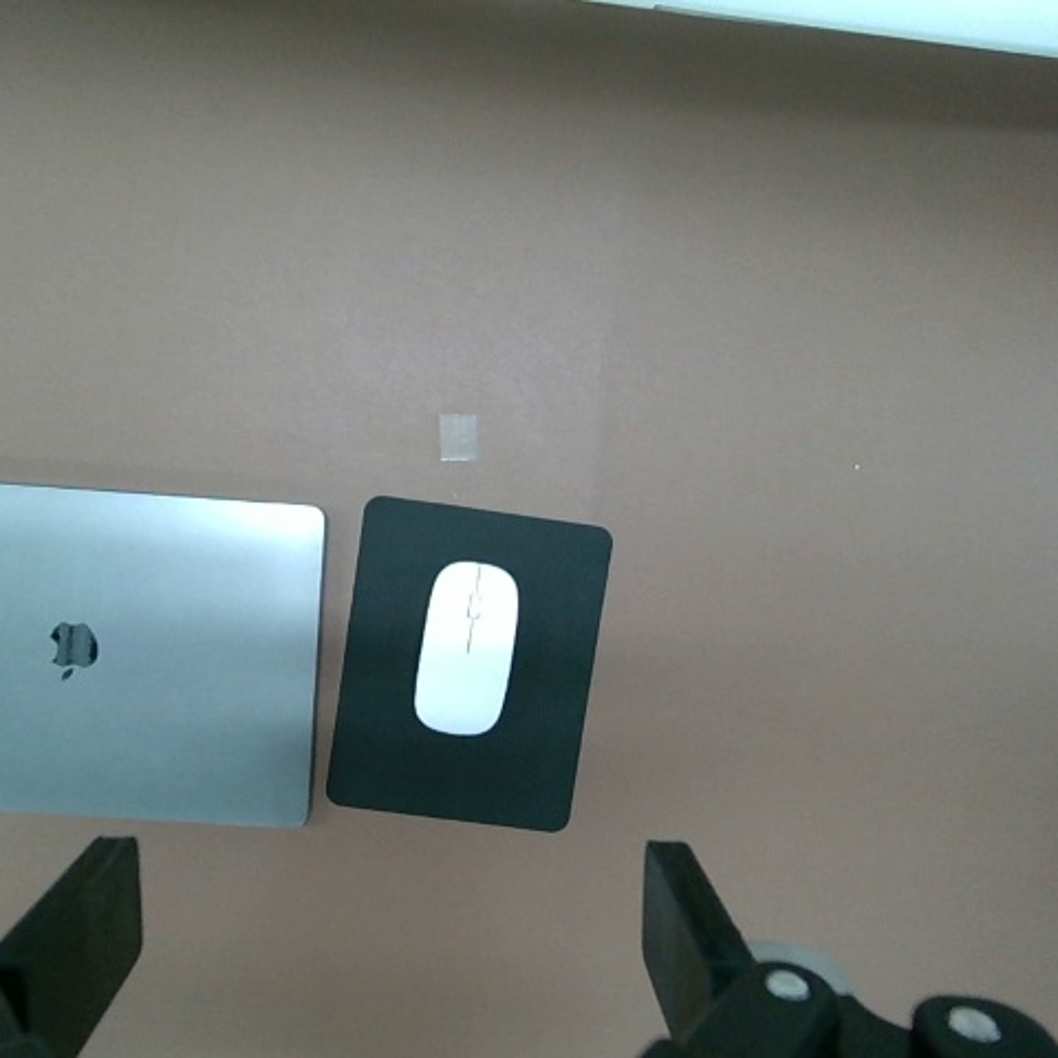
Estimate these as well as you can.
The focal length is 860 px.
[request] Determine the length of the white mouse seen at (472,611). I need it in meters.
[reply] About 0.114 meters.
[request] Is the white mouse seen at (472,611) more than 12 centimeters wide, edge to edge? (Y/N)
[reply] N.
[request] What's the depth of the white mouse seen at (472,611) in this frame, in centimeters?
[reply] About 56.1 centimeters from the camera.
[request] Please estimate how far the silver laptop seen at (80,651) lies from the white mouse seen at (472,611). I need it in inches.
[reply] Straight line: 9.9 inches.
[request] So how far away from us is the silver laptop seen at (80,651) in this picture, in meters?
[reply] Around 0.540 meters.
